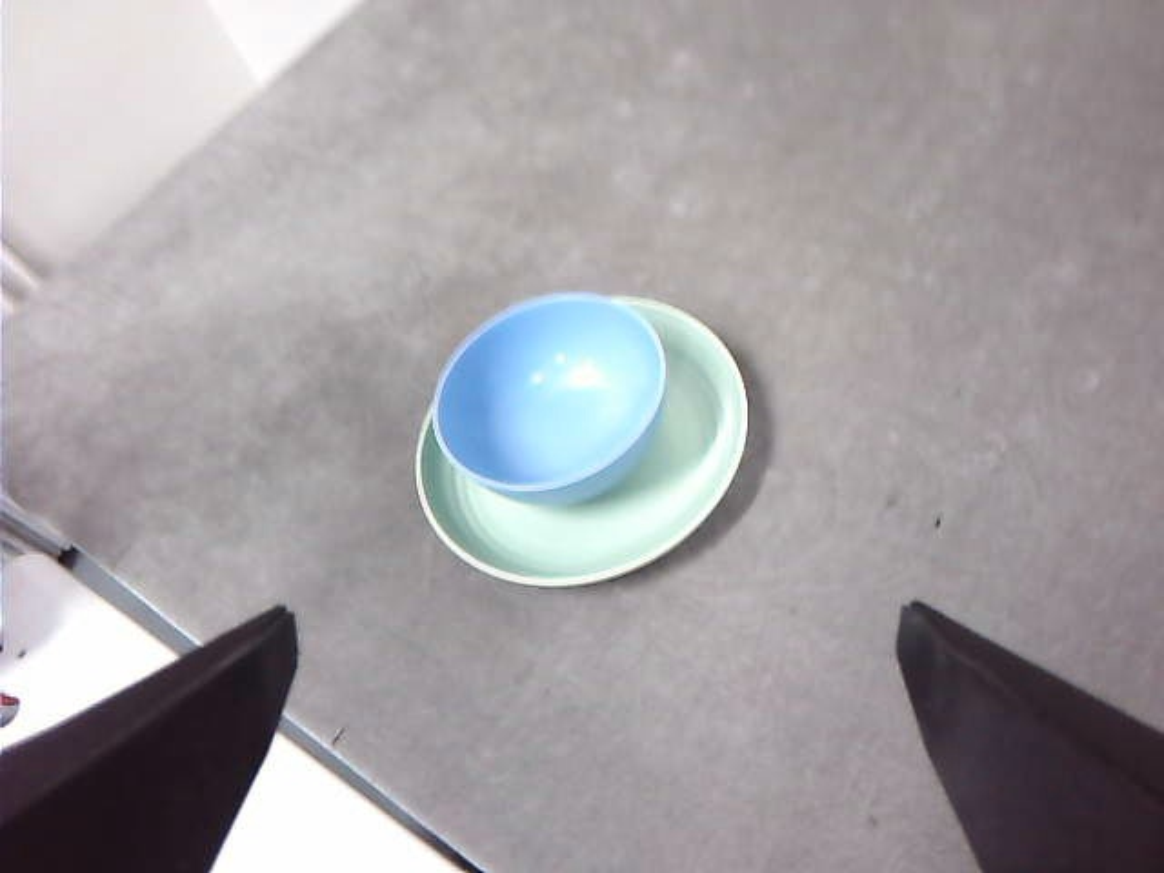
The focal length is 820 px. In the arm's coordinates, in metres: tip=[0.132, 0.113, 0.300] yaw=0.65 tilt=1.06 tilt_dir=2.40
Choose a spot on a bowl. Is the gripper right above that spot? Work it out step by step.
Bowl: pixel (550, 390)
Going straight down, the gripper lands: below the picture
Offset right in the picture: about -0.106 m
Offset up in the picture: about 0.282 m
Picture right, in the arm's axes = (cos(yaw), sin(yaw)) = (cos(0.65), sin(0.65)) = (0.796, 0.605)
Picture up, in the arm's axes = (-sin(yaw), cos(yaw)) = (-0.605, 0.796)
Move = offset right * picture right + offset up * picture up = -0.106 * (0.796, 0.605) + 0.282 * (-0.605, 0.796) = (-0.255, 0.160) m
New position = tip + move = (0.132, 0.113) + (-0.255, 0.160) = (-0.123, 0.273) m
Length of the move = sqrt((-0.255)^2 + 0.160^2) = 0.301 m
Lined up (within 0.02 m)? 0.301 >= 0.02, so no
